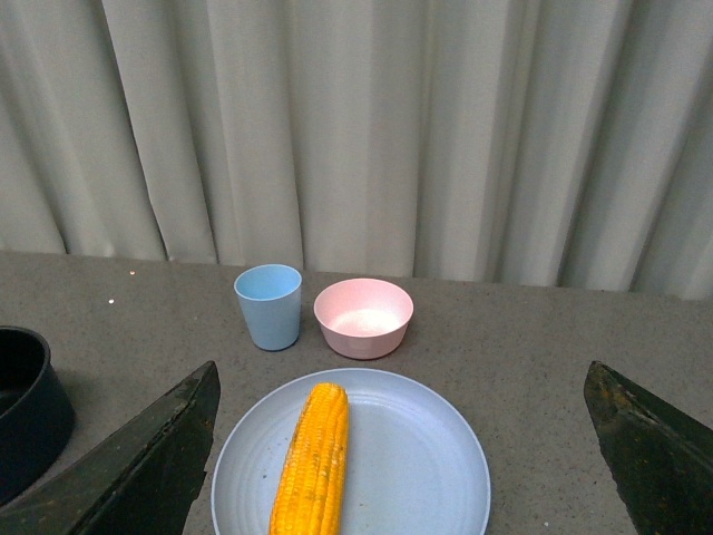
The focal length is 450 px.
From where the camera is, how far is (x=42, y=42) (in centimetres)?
55.1

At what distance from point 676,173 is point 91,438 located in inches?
30.16

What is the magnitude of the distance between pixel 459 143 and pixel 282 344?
13.49 inches

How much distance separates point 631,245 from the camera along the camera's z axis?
2.043 feet

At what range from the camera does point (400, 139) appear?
581 mm

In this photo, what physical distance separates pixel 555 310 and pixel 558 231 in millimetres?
113

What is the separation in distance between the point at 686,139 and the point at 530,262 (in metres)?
0.245

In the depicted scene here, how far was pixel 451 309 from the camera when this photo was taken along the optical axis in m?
0.607

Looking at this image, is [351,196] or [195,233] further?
[195,233]

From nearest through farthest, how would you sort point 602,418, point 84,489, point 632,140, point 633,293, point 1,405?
point 84,489 < point 602,418 < point 1,405 < point 632,140 < point 633,293

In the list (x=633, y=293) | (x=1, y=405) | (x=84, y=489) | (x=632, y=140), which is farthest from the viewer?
(x=633, y=293)

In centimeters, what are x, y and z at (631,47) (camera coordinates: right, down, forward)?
(32.8, -27.0, 52.5)

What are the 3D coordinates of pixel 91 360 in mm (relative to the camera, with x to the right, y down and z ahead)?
(-317, 105, 526)

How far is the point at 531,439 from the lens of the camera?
1.385ft

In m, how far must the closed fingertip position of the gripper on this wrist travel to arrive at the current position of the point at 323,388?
0.329

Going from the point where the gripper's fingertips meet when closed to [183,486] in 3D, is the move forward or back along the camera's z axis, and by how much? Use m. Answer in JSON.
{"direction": "back", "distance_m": 0.017}

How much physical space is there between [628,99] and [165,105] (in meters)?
0.591

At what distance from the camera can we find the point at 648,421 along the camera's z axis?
79 mm

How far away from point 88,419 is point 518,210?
60.0 cm

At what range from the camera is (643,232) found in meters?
0.615

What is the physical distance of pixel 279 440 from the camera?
412 mm

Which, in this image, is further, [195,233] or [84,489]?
[195,233]

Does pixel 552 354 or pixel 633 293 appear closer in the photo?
pixel 552 354

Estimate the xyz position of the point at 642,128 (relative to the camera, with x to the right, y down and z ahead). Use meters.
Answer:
(0.354, -0.179, 0.545)

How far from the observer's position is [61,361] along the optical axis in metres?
0.524

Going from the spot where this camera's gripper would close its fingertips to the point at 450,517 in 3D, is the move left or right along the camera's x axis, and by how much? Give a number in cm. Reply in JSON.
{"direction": "right", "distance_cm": 6.6}

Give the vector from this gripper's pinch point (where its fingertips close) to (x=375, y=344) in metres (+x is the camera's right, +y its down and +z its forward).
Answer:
(0.013, 0.059, 0.400)
